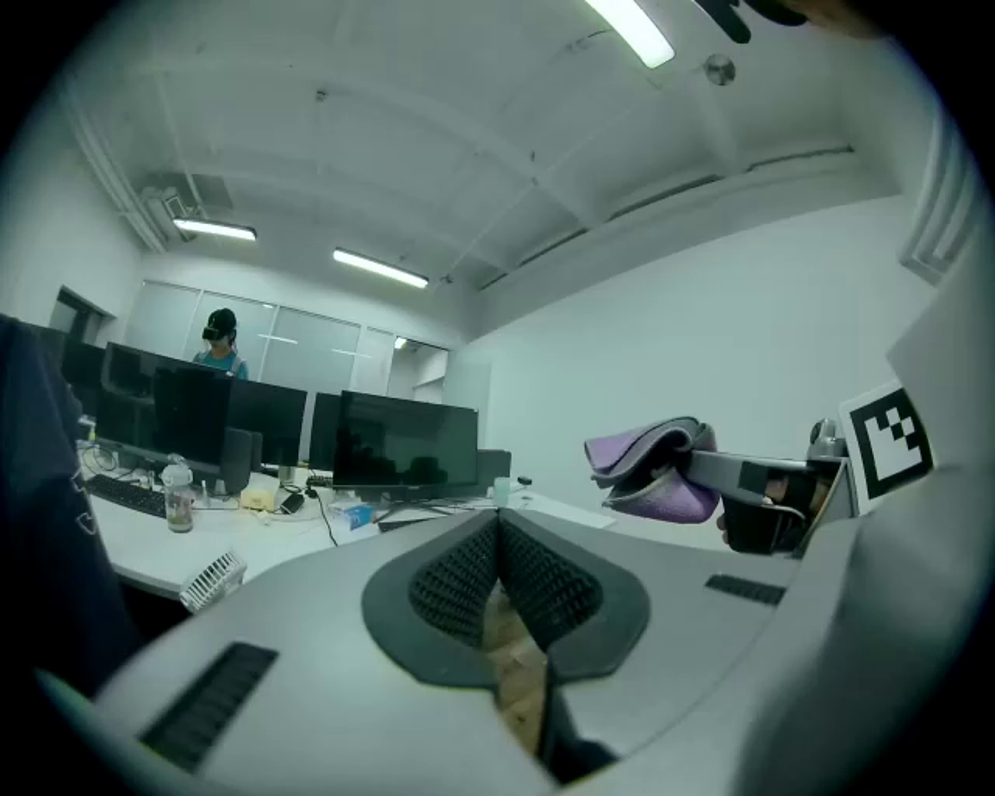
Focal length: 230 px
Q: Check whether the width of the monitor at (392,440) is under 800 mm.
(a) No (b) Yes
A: (b) Yes
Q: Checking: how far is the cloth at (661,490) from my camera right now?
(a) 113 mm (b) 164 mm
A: (b) 164 mm
